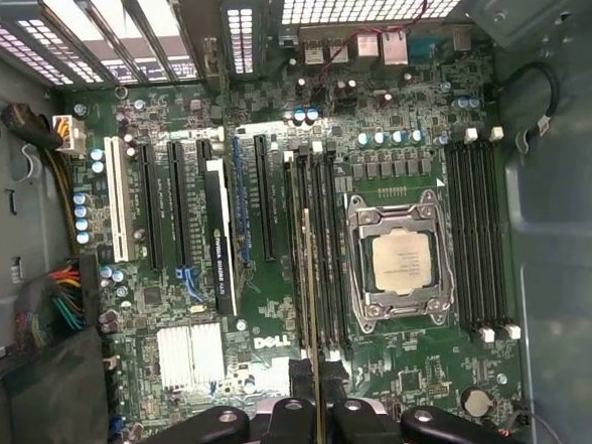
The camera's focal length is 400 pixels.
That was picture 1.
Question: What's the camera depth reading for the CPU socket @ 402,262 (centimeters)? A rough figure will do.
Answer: ~29 centimetres

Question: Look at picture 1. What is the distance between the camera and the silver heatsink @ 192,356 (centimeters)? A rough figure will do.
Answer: ~28 centimetres

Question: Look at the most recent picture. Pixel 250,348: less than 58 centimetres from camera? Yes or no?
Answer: yes

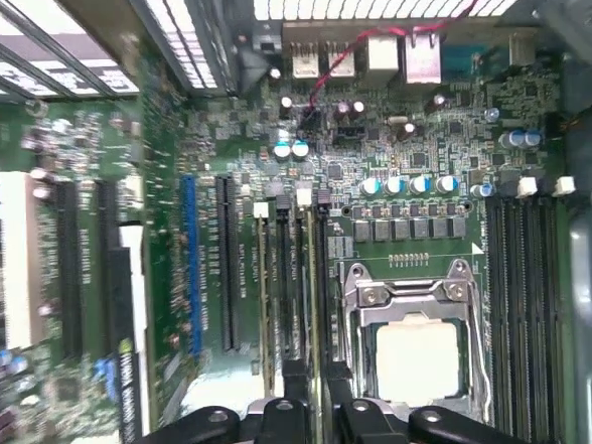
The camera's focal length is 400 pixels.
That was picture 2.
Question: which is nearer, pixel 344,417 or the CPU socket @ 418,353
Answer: pixel 344,417

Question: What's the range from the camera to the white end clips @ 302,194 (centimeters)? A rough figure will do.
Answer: ~19 centimetres

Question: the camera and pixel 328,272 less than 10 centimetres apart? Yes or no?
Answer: no

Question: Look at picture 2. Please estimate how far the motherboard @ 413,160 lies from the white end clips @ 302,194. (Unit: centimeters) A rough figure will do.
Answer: ~7 centimetres

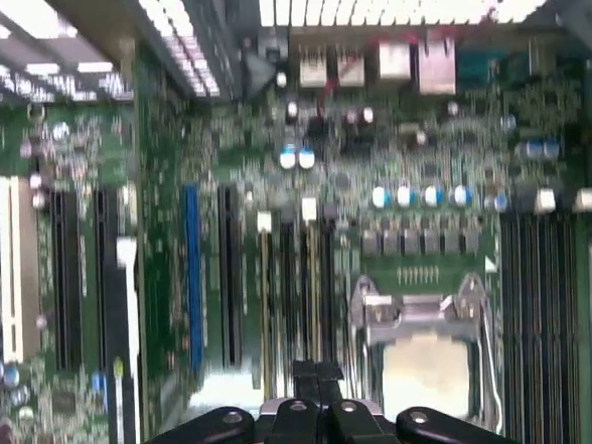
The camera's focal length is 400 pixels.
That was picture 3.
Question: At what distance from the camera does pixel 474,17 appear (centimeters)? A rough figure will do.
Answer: ~17 centimetres

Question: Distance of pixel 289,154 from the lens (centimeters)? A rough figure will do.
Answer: ~20 centimetres

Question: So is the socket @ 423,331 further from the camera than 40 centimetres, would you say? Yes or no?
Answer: no

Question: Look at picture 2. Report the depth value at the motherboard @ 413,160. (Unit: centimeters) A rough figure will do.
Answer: ~22 centimetres

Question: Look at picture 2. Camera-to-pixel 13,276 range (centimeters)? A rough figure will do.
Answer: ~19 centimetres

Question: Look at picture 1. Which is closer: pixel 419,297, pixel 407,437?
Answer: pixel 407,437

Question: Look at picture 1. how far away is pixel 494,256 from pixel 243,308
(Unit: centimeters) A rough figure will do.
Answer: ~20 centimetres

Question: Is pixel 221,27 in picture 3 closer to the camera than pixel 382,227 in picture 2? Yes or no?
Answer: yes

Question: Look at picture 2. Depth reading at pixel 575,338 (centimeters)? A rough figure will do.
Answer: ~22 centimetres

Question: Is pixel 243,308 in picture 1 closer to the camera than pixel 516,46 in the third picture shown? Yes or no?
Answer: no

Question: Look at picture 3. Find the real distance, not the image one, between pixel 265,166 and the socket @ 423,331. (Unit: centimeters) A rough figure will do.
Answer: ~11 centimetres

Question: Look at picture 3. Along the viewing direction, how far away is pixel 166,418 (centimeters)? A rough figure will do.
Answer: ~15 centimetres

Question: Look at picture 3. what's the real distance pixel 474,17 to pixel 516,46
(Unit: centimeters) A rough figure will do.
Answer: ~4 centimetres

